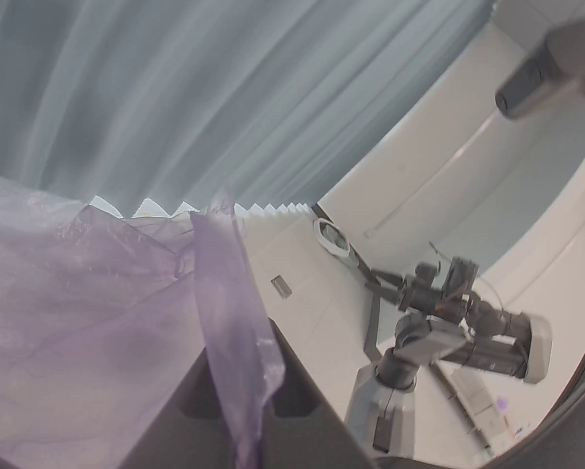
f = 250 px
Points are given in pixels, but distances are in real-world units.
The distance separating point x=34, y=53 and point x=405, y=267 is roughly 2.78 m.
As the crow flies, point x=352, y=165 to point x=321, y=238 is 0.74 m.
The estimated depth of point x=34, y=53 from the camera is 0.18 m.
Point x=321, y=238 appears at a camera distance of 2.06 m.
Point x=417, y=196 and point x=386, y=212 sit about 0.33 m from each other.
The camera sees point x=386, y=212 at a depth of 2.39 m.
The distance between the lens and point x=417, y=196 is 2.26 m.
